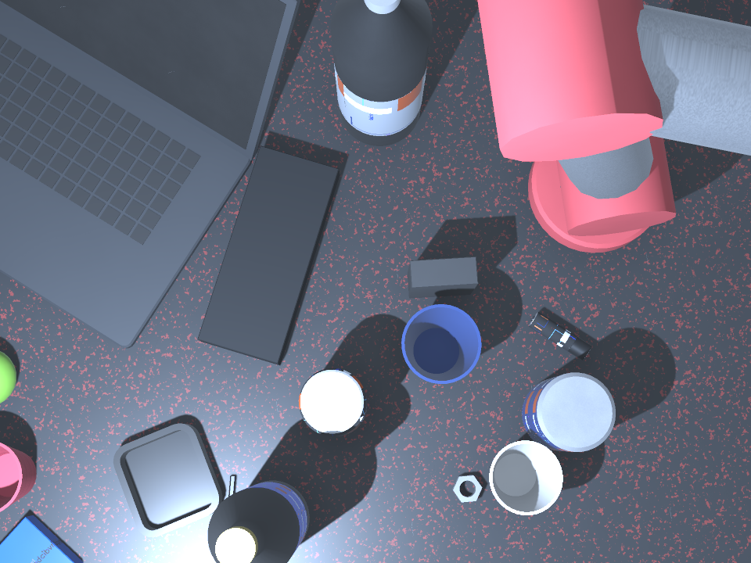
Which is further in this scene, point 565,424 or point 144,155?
point 144,155

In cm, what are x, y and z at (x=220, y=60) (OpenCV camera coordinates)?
(-15.2, -21.7, 106.9)

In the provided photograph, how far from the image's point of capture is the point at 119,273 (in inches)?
44.47

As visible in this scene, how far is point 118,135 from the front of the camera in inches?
45.25

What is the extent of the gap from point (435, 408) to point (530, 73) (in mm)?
527

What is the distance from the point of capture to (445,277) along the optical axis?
1.054 m

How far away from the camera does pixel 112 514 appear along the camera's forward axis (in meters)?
1.107

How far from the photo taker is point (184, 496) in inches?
43.56

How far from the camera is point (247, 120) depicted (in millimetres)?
1108

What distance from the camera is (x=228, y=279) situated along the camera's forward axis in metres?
1.110

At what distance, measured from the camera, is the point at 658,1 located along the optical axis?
1.186m

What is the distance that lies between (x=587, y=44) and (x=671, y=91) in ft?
0.214

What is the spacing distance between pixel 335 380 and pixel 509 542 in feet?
0.875

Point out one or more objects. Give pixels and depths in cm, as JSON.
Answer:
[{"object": "can", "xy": [569, 413], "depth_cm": 101.3}, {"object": "tray", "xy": [167, 479], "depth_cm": 110.9}]

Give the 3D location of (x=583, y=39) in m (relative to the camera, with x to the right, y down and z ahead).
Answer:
(0.126, -0.146, 0.656)

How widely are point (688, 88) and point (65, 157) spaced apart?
703 mm

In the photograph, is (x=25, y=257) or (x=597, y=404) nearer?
(x=597, y=404)
